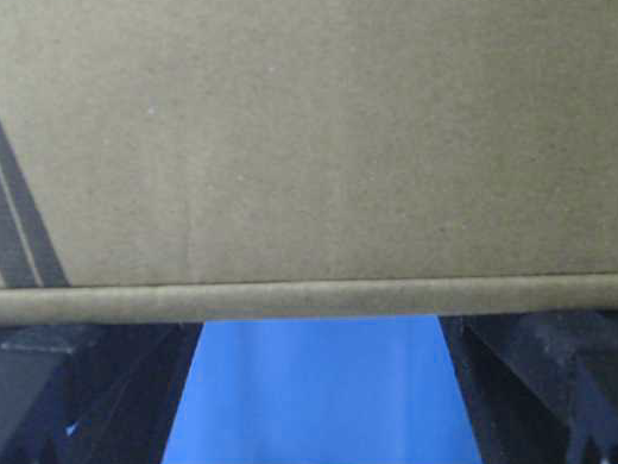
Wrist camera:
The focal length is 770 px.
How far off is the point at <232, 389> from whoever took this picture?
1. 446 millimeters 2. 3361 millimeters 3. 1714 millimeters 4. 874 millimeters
1. 446 millimeters
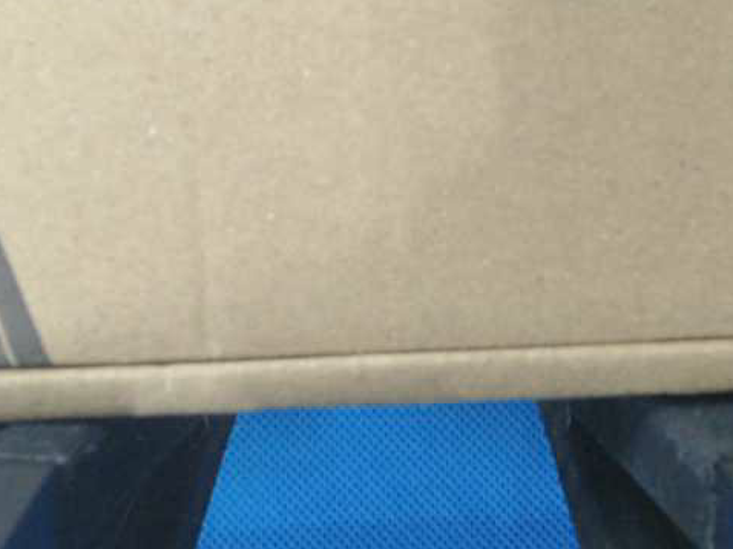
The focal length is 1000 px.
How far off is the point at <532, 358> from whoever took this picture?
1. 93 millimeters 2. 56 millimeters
1. 93 millimeters
